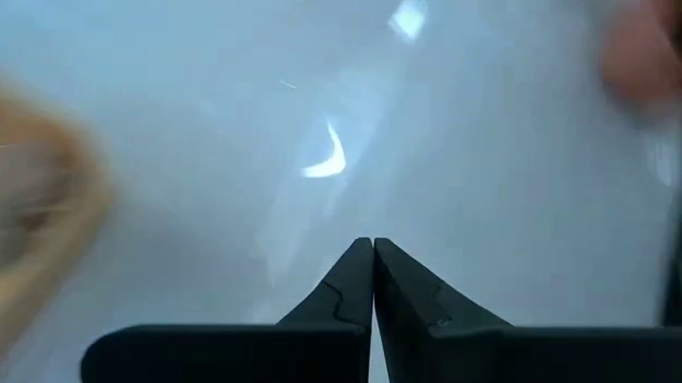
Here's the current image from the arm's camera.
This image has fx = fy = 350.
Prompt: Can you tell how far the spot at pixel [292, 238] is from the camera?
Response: 11.5 in

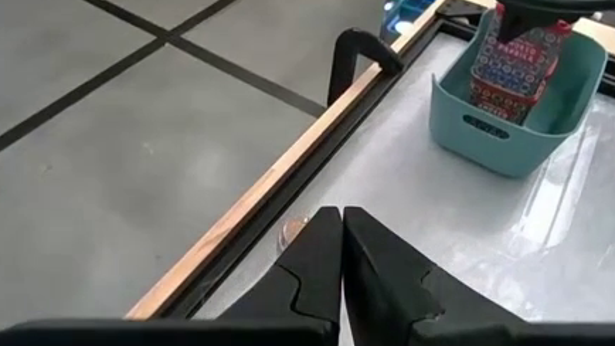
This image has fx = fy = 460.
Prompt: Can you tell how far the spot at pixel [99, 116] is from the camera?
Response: 67.4 in

